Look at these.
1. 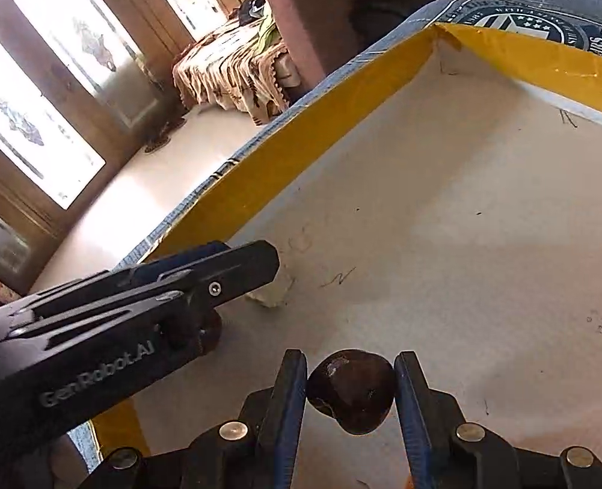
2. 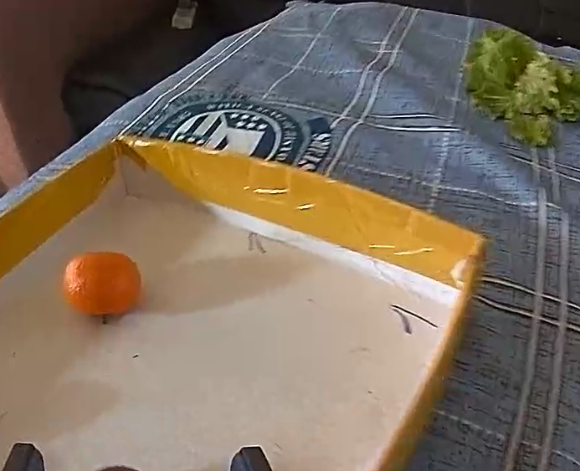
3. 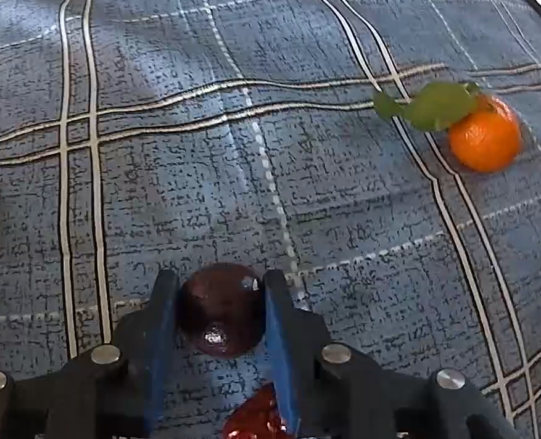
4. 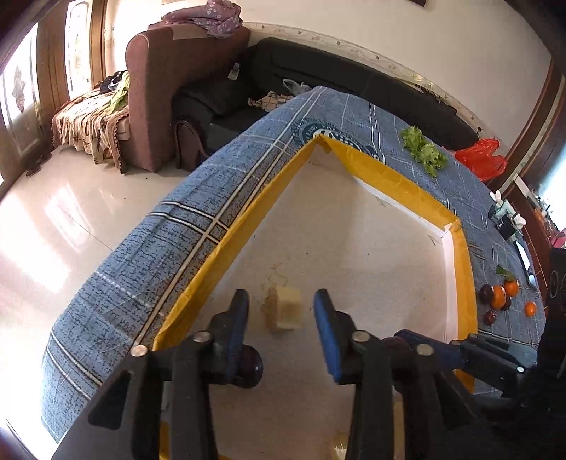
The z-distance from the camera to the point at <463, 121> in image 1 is 20.1cm.
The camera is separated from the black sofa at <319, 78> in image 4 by 111.8cm.
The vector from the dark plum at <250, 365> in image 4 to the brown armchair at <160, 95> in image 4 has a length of 125.6cm.
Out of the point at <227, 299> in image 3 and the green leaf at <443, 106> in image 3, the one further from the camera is the green leaf at <443, 106> in image 3.
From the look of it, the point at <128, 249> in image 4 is 13.9cm from the camera.
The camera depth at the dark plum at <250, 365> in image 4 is 10.6cm.
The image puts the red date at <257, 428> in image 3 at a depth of 10.0cm.
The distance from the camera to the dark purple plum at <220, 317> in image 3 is 11.0cm.
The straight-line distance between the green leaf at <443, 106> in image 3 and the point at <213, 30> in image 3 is 12.2cm.
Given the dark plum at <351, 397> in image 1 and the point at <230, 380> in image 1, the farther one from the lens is the point at <230, 380> in image 1.
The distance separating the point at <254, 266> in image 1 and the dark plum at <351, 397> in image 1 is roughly 6.7cm.
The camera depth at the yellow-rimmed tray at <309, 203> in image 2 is 26.8cm.
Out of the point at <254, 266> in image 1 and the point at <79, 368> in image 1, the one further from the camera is the point at <254, 266> in image 1.
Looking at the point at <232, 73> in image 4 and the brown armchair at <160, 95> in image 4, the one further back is the point at <232, 73> in image 4.
